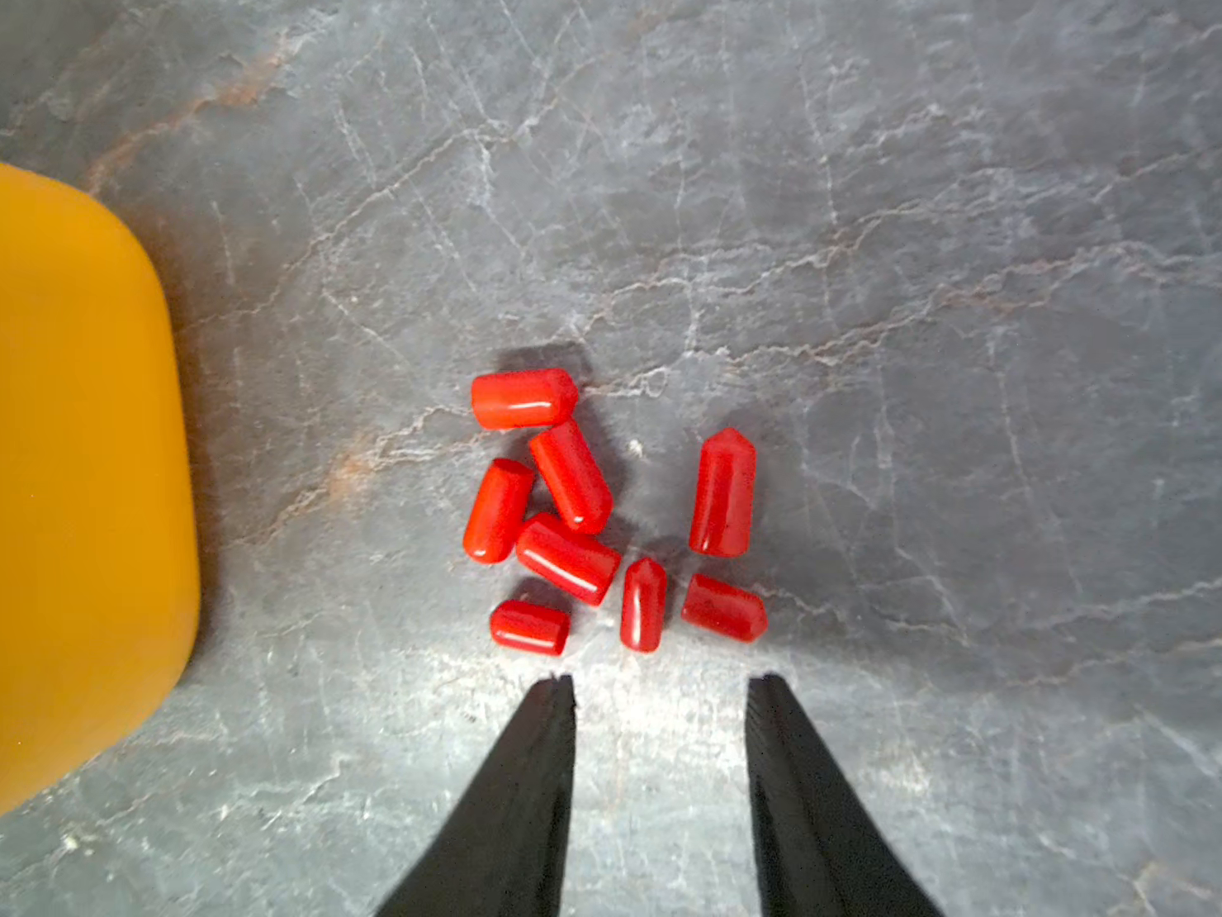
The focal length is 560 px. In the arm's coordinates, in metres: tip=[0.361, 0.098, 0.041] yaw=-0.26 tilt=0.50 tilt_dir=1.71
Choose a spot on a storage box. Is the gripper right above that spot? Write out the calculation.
Storage box: pixel (24, 442)
Going straight down, the gripper lands at: (692, 643)
Gap right in the picture ≈ -0.130 m
Gap up in the picture ≈ 0.043 m
Picture right, in the arm's axes = (cos(yaw), sin(yaw)) = (cos(-0.26), sin(-0.26)) = (0.966, -0.257)
Picture up, in the arm's axes = (-sin(yaw), cos(yaw)) = (0.257, 0.966)
Move = gap right × picture right + gap up × picture up = -0.130 × (0.966, -0.257) + 0.043 × (0.257, 0.966) = (-0.115, 0.075) m
New position = tip + move = (0.361, 0.098) + (-0.115, 0.075) = (0.246, 0.173) m
Distance to move = √((-0.115)² + 0.075²) = 0.137 m
Lined up (within 0.02 m)? 0.137 ≥ 0.02, so no
